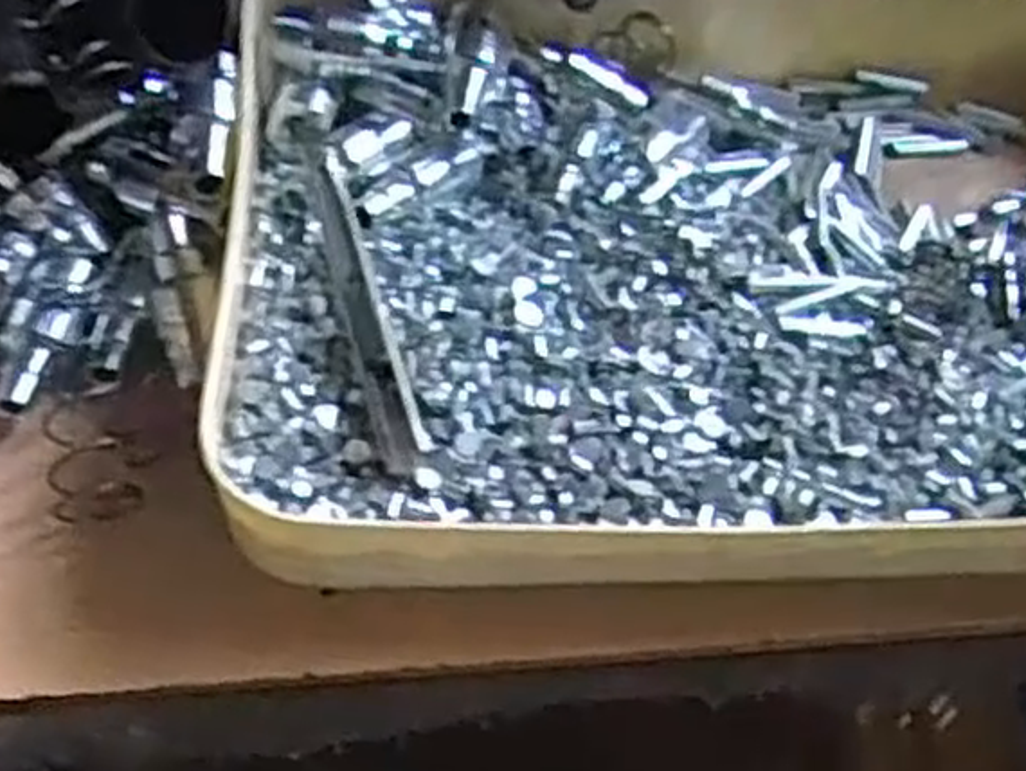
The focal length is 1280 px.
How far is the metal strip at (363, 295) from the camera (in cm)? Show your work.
Opposite edges: (313, 171), (413, 472)
Physical span ≈ 8.9 cm
Span in pixels = √((413 − 313)² + (472 − 171)²) = 317 px
Depth = focal length × physical span / span in pixels = 1280 × 8.9 / 317 = 35.9 cm
